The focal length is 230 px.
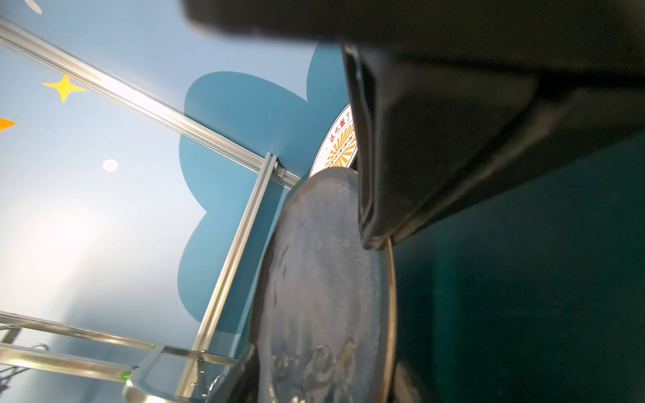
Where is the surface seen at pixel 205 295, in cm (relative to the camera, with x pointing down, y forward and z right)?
(16.7, 51.4, -25.8)

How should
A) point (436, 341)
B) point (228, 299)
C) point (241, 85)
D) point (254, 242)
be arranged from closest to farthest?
point (436, 341), point (241, 85), point (228, 299), point (254, 242)

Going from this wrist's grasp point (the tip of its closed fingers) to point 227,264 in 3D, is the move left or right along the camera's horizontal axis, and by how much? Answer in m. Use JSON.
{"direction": "left", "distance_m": 0.207}

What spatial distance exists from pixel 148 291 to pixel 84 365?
0.299 metres

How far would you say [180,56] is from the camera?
17.49 inches

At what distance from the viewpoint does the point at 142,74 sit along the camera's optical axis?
49.9 cm

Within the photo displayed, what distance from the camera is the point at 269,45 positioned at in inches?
15.20

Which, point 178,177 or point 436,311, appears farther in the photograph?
point 178,177

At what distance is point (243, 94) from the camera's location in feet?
1.575

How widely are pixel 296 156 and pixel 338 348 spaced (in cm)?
53.8

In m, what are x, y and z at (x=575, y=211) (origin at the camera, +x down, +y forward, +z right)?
(-0.003, 0.096, 0.110)

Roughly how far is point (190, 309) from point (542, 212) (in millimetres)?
582

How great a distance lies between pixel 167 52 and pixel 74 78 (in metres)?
0.256

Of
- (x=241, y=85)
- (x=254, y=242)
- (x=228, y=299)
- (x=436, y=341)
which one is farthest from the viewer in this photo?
(x=254, y=242)

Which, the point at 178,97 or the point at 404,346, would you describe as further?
the point at 178,97

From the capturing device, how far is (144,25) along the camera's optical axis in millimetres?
410

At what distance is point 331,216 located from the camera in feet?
0.478

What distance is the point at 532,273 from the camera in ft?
0.332

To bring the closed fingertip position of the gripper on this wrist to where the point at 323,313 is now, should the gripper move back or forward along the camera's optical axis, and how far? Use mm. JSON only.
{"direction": "forward", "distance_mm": 26}

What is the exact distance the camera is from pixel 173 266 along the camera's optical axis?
50.6cm

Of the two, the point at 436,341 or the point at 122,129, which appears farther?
the point at 122,129

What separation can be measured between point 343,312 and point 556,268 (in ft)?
0.305

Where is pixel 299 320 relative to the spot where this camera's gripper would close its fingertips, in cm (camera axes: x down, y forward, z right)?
(0.9, 4.3, -1.2)

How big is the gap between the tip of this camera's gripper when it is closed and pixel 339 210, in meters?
0.071

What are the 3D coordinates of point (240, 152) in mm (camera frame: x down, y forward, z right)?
(-160, 601, -210)

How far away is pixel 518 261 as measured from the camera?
0.107 meters

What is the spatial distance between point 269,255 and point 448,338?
151 mm
